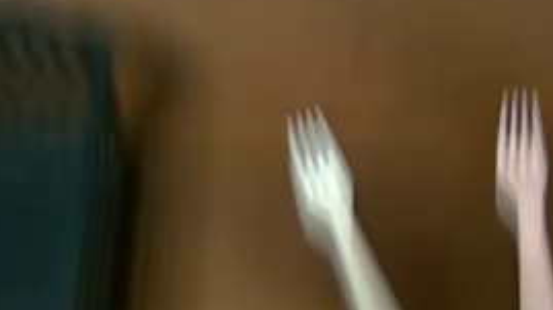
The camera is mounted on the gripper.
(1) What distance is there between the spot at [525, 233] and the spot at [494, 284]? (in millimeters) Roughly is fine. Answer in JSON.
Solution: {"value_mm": 32}
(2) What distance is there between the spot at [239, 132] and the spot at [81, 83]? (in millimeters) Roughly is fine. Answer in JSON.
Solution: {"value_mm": 87}
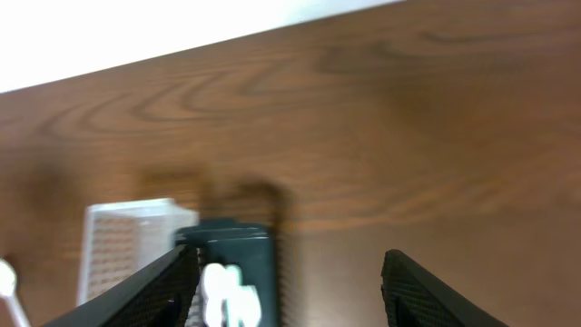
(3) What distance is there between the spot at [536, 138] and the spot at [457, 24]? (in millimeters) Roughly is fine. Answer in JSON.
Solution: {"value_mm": 205}
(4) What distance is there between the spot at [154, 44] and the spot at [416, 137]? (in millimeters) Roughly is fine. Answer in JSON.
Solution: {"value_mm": 462}
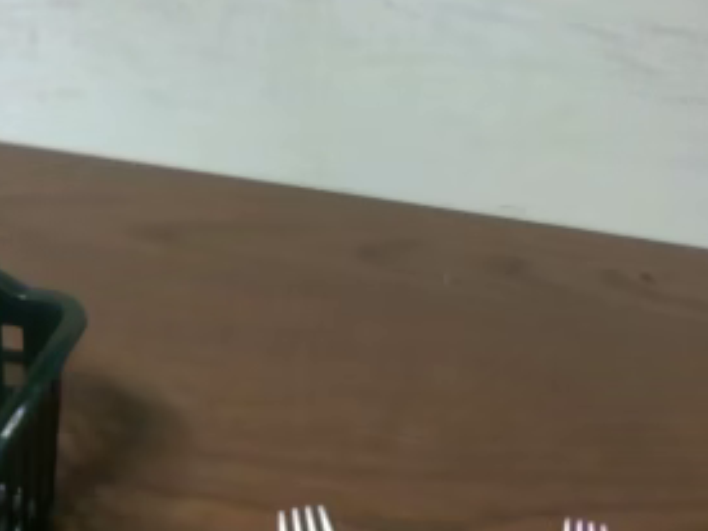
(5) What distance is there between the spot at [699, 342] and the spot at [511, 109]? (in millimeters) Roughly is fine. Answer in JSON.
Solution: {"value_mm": 209}
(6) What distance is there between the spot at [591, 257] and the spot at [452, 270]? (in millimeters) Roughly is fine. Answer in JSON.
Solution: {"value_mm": 113}
